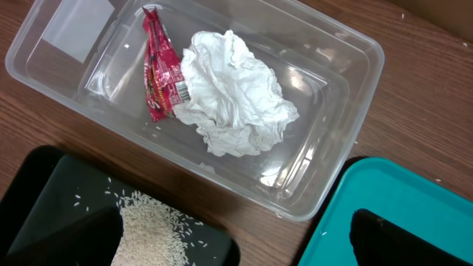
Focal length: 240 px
Operator: False or true: from the camera, it is false that the red wrapper is left of the white tissue?
Robot: false
Operator: Suppose this photo were printed on window glass so it reads correctly from indoors. Seen from outdoors, is the white tissue to the left or right of the red wrapper?
Robot: left
